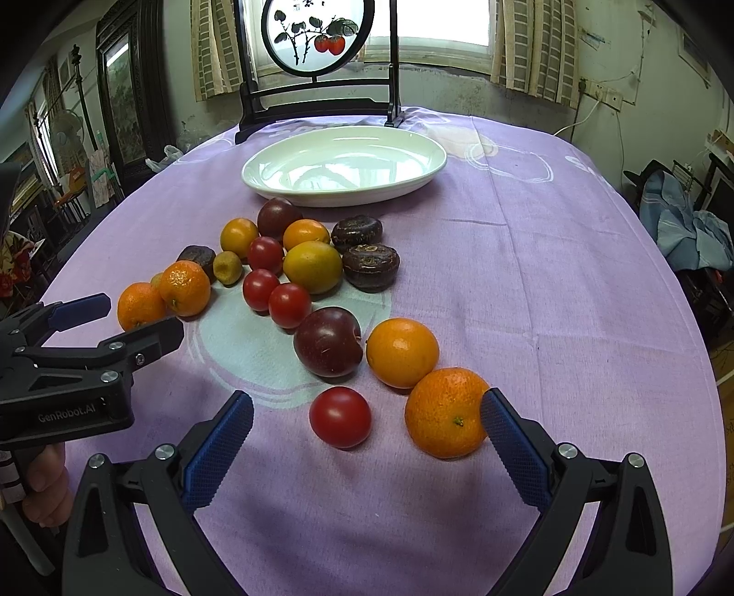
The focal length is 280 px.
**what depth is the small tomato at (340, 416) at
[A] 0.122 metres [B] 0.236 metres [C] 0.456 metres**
A

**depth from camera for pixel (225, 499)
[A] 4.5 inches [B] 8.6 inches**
A

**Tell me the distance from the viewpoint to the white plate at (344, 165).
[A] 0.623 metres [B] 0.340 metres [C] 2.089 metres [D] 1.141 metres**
B

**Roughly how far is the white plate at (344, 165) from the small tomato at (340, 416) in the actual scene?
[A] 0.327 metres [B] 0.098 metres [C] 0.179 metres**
A

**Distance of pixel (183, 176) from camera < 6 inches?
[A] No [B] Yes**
A

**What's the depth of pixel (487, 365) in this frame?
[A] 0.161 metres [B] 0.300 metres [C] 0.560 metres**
A

